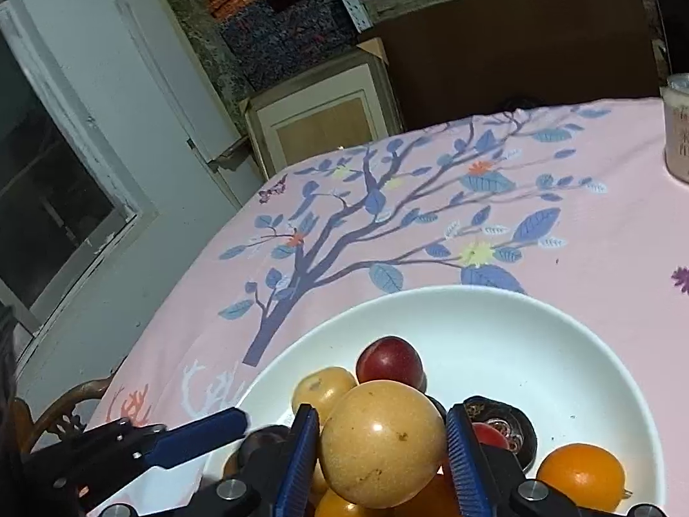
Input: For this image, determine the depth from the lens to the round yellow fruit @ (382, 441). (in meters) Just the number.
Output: 0.103
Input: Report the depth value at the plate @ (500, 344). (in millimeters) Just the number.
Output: 228
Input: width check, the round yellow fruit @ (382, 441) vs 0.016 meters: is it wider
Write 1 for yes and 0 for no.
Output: 1
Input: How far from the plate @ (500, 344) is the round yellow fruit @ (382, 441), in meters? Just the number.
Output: 0.144
